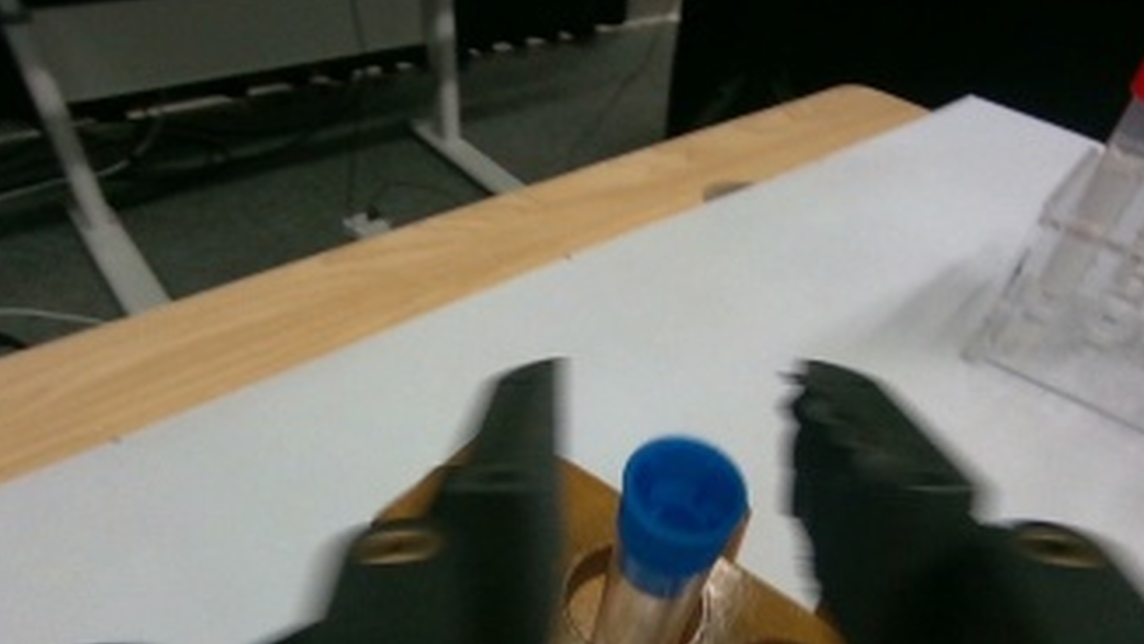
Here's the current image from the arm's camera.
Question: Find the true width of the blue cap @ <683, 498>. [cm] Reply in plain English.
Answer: The width across the blue cap @ <683, 498> works out to 1.6 centimeters.

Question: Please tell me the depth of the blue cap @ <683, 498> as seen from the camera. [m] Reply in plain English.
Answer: Measured from the camera, the blue cap @ <683, 498> is 0.100 meters away.

